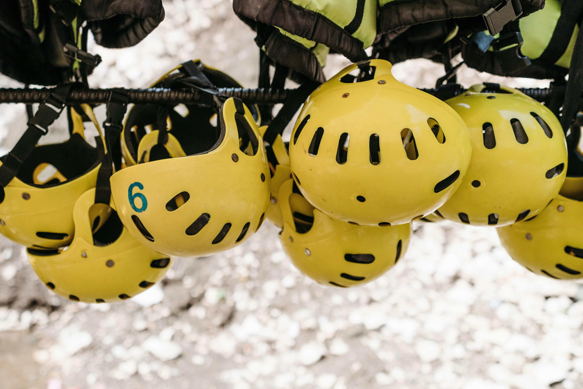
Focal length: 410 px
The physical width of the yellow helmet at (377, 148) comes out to twenty-two centimetres.
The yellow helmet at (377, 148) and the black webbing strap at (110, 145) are forty-three centimetres apart.
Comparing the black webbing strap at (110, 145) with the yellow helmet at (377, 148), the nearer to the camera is the yellow helmet.
